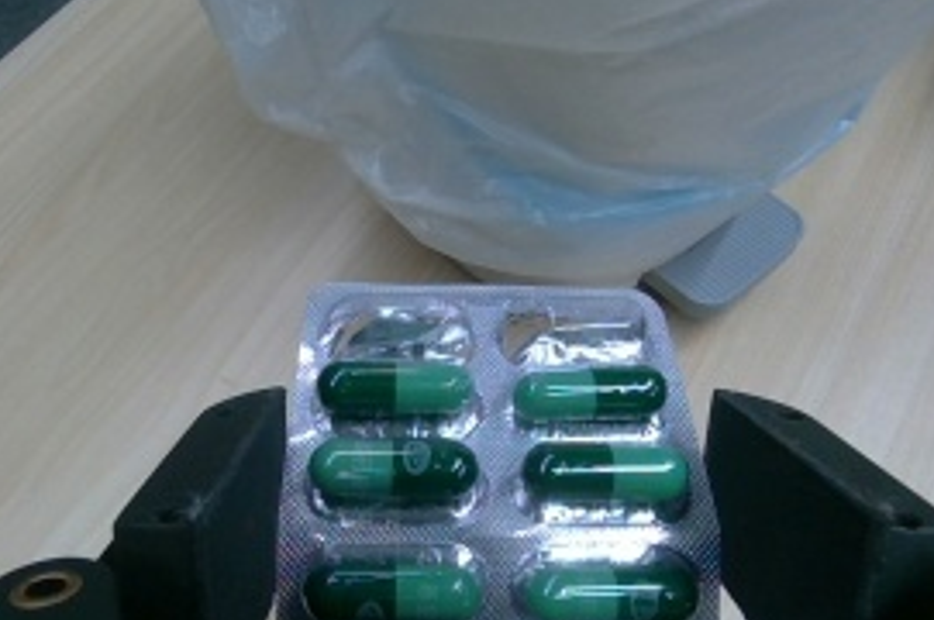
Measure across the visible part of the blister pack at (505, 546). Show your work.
Physical size ≈ 4.9 cm
Endpoints: (281, 543), (718, 550)
Size in pixels = √((718 − 281)² + (550 − 543)²) = 437 px
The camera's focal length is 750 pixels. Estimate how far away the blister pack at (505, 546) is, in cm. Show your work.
Depth = focal length × physical size ÷ size in pixels = 750 × 4.9 ÷ 437 = 8.4 cm
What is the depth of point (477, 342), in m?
0.094
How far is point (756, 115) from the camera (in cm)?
20.6
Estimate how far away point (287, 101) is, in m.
0.237
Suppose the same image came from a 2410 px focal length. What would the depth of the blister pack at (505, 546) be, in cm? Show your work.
Depth = focal length × physical size ÷ size in pixels = 2410 × 4.9 ÷ 437 = 27.0 cm
